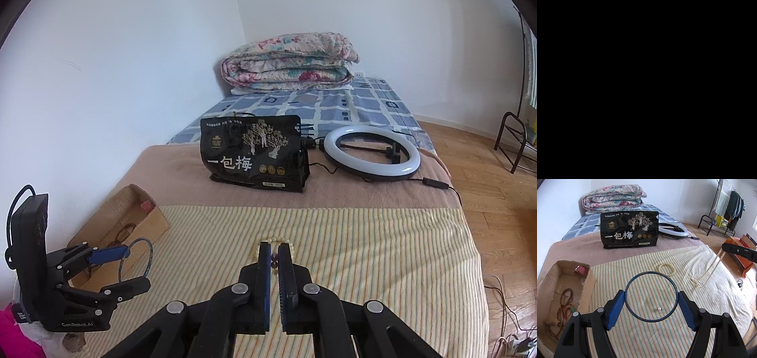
How far does the black snack bag at 629,230 lie from the point of view of this shot (inches)?
13.4
The small white pearl stud at 659,309 is how far from the camera (inches)?
8.5
How far is the open brown cardboard box at 590,278 from where the picture was taken (inches)?
8.3
For this image, determine the depth of the surface at 663,332. Report lengths in inches.
7.0
the depth at the striped yellow-green cloth at 650,335 (inches)?
6.8
Between the surface at 722,270 and the surface at 650,288, what's closest to the camera?
surface at 650,288
Is the surface at 633,246 more distant from the camera than 7.5 inches?
Yes.
So how far away from us is the surface at 654,298 in this picture (inches)?
9.4
